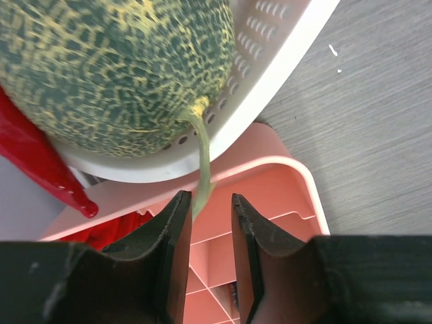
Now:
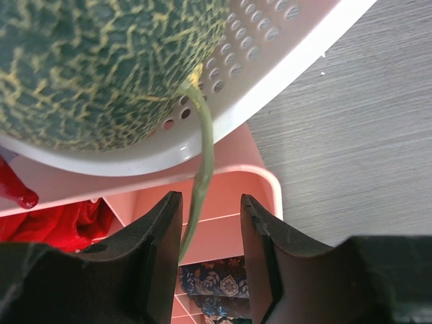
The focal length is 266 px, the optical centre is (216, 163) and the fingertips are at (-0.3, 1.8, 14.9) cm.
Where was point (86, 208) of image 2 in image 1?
[137, 221]
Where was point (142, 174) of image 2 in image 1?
[180, 176]
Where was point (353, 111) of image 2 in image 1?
[381, 102]
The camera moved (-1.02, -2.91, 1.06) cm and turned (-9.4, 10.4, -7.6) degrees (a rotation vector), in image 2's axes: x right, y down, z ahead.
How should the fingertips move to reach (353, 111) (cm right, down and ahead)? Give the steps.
Same point in image 1: (381, 102)
Lens distortion: small
Without the rotation = (381, 102) rotated by (9.4, -10.4, 7.6) degrees = (335, 81)
Disparity in y = 81 − 111 = -30 px
Pixels from centre = 81 − 163 = -82 px
Depth = (focal length × move down − pixels from centre × move ahead) / disparity = (266 × (-2.91) − (-82) × 1.06) / (-30) = (-774.06 − (-86.92)) / (-30) = -687.14 / (-30) = 22.9 cm
Right of the camera ≈ 11.9 cm
Down from the camera ≈ -4.6 cm
Offset = (right, down, depth) − fingertips = (11.9, -4.6, 22.9) − (-0.3, 1.8, 14.9) = (12.2, -6.4, 8.0) cm
Between the fingers? no
